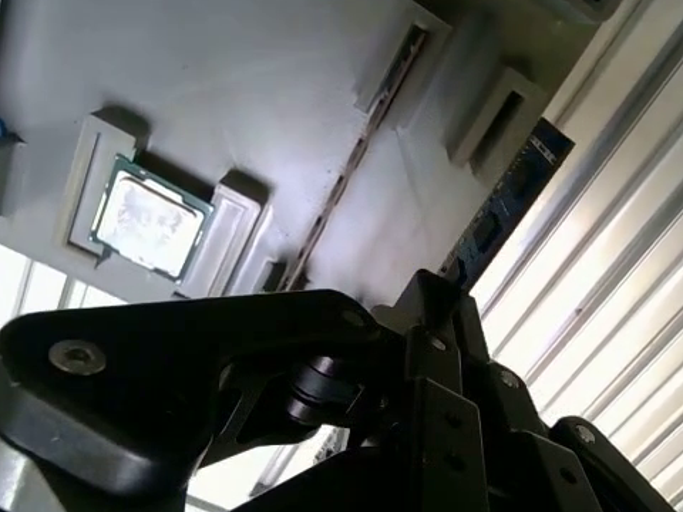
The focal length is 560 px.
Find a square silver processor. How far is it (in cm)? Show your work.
Pixel: (148, 224)
Edge pixels: (104, 204), (196, 243)
Size in pixels = sqrt((196 - 104)^2 + (243 - 204)^2) = 100 px
True size: about 3.5 cm
Distance = focal length * true size / size in pixels = 560 * 3.5 / 100 = 19.6 cm
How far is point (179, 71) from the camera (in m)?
0.191
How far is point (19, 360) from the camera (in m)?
0.068
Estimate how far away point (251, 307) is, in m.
0.100
